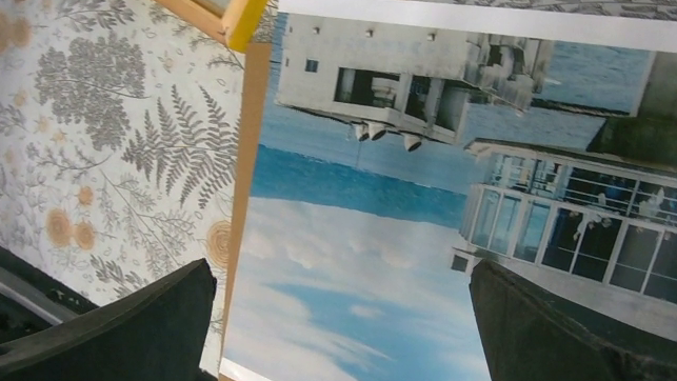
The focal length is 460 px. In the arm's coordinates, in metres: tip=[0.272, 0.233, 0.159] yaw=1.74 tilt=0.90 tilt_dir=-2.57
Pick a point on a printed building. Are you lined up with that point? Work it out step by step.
Printed building: pixel (386, 78)
Going straight down, the gripper lands at: (449, 228)
Offset right in the picture ~ -0.041 m
Offset up in the picture ~ 0.095 m
Picture right, in the arm's axes = (cos(yaw), sin(yaw)) = (cos(1.74), sin(1.74)) = (-0.168, 0.986)
Picture up, in the arm's axes = (-sin(yaw), cos(yaw)) = (-0.986, -0.168)
Move = offset right * picture right + offset up * picture up = -0.041 * (-0.168, 0.986) + 0.095 * (-0.986, -0.168) = (-0.087, -0.056) m
New position = tip + move = (0.272, 0.233) + (-0.087, -0.056) = (0.185, 0.177) m
Length of the move = sqrt((-0.087)**2 + (-0.056)**2) = 0.103 m
Lined up (within 0.02 m)? 0.103 >= 0.02, so no
